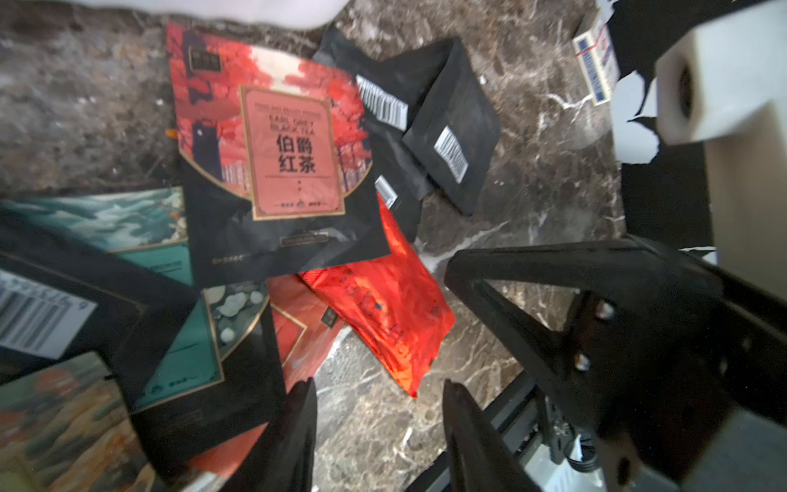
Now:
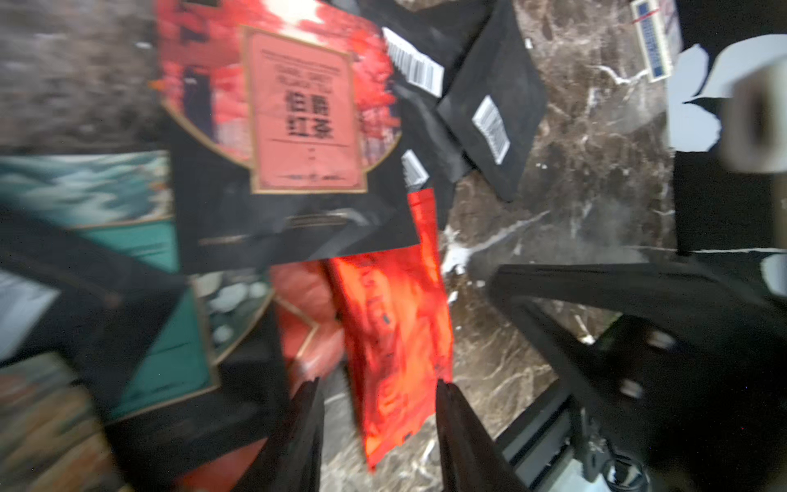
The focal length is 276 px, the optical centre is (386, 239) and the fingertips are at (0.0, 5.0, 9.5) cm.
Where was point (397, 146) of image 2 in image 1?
[369, 173]
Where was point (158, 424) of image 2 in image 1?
[174, 412]
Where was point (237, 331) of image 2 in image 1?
[239, 332]
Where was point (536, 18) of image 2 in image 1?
[488, 58]
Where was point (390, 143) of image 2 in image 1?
[363, 171]
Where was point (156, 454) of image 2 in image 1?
[172, 438]
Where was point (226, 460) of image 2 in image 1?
[230, 444]
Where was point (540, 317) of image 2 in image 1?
[497, 300]
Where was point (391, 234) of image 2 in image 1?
[367, 247]
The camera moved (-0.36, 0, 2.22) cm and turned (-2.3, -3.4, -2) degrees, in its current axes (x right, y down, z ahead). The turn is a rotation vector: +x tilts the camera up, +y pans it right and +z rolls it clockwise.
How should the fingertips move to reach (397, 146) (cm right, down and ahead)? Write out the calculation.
Same point in image 1: (369, 173)
Lens distortion: small
With the camera's turn undone = (369, 173) rotated by (2.3, 3.4, 2) degrees = (388, 161)
Parallax in y = 161 - 146 = 15 px
Pixels from centre = 161 - 239 = -78 px
Depth = (focal length · move down - pixels from centre · move ahead) / parallax = (276 · 0 - (-78) · 2.22) / 15 = (0 - (-173.16)) / 15 = 173.16 / 15 = 11.5 cm
Right of the camera ≈ 0.4 cm
Down from the camera ≈ -3.6 cm
From the fingertips = (right, down, depth) - fingertips = (0.4, -3.6, 11.5) - (0.0, 5.0, 9.5) = (0.4, -8.6, 2.0) cm
Would closing now pinch that exact spot? no
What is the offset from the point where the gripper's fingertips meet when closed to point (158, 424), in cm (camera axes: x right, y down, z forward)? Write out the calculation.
Same point in image 1: (174, 412)
Lens distortion: small
With the camera's turn undone = (174, 412) rotated by (2.3, 3.4, 2) degrees = (198, 383)
Parallax in y = 383 - 424 = -41 px
Pixels from centre = 383 - 239 = 144 px
Depth = (focal length · move down - pixels from centre · move ahead) / parallax = (276 · 0 - 144 · 2.22) / (-41) = (0 - 319.68) / (-41) = -319.68 / (-41) = 7.8 cm
Right of the camera ≈ -6.5 cm
Down from the camera ≈ 4.9 cm
From the fingertips = (right, down, depth) - fingertips = (-6.5, 4.9, 7.8) - (0.0, 5.0, 9.5) = (-6.5, -0.1, -1.7) cm
Would closing now pinch that exact spot? no
